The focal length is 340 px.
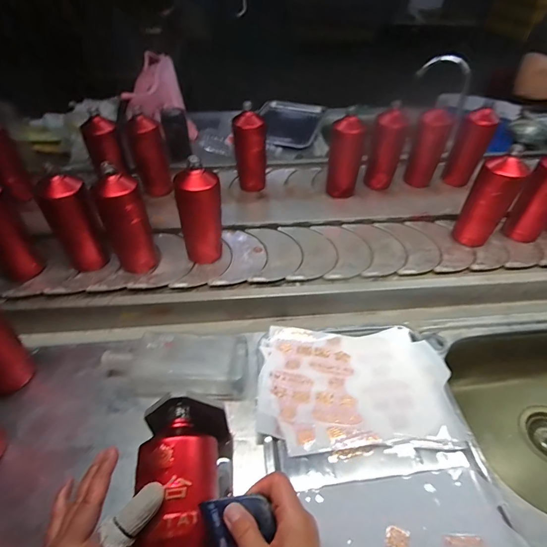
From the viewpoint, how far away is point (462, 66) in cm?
105.5

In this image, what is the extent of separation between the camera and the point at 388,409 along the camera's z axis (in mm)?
508

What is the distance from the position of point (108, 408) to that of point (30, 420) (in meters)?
0.11

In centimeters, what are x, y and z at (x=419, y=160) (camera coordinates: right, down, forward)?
(39.0, -30.1, 91.4)

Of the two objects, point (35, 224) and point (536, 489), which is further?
point (35, 224)

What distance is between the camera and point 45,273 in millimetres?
683

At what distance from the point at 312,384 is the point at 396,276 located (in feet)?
0.97

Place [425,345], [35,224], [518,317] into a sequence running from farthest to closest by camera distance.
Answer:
[35,224]
[518,317]
[425,345]

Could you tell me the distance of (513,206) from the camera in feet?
2.52

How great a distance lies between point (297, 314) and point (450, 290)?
0.979 feet

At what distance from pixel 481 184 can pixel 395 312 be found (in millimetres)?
315

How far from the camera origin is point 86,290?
2.112ft

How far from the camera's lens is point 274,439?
0.47 meters

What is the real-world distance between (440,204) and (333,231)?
29.6 centimetres

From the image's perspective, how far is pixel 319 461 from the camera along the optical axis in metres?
0.46

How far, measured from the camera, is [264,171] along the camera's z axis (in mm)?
939

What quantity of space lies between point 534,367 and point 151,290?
79.9 centimetres

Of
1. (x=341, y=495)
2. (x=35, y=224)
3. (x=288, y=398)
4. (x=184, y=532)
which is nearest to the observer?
(x=184, y=532)

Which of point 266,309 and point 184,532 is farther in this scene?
point 266,309

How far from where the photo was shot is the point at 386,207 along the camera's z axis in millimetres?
867

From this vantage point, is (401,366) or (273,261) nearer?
(401,366)

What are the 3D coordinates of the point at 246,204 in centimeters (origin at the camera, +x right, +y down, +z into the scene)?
(-6.9, -17.5, 87.3)

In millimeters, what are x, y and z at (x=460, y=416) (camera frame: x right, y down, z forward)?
(272, 209, 497)
